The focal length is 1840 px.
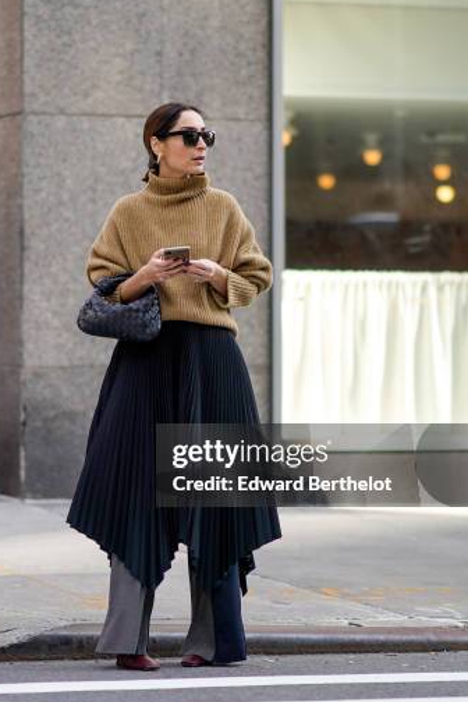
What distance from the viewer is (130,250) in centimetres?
660

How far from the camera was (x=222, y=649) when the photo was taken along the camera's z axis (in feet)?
21.6

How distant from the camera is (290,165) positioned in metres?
12.0

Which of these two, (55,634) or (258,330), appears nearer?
(55,634)

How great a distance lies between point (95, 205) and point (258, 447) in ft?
17.2

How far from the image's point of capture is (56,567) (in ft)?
28.9

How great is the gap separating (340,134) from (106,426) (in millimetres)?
5891

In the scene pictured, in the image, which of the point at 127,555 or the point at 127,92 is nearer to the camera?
the point at 127,555

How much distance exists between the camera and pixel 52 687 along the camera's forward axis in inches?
245

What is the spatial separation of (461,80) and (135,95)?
2.30 metres

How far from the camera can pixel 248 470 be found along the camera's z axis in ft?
21.3

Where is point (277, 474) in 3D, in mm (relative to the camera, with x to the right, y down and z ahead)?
(161, 453, 6767)

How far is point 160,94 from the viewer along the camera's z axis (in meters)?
11.7

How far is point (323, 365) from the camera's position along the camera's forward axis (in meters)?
12.3

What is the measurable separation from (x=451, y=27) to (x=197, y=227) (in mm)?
6247

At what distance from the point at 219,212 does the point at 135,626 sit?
1500 mm

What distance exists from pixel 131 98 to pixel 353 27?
163 centimetres

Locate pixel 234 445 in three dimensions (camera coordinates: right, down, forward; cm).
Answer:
(0, 33, 654)

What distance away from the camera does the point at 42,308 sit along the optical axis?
11.5 m

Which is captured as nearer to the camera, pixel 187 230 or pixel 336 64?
pixel 187 230

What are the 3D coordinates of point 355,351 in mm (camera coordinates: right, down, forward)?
(819, 5, 12359)
